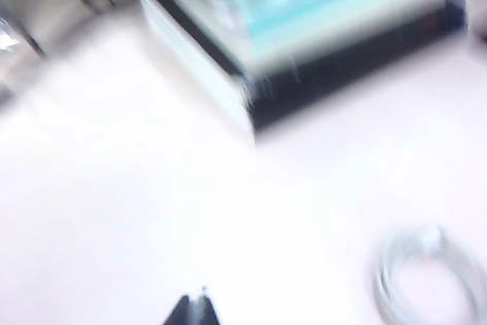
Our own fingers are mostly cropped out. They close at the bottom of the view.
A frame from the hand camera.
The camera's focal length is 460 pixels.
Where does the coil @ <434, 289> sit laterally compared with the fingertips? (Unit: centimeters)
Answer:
14.2 cm right
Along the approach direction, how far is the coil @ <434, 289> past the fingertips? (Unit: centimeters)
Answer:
16.6 cm
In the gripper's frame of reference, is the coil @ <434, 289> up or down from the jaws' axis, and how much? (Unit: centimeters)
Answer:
17.7 cm down
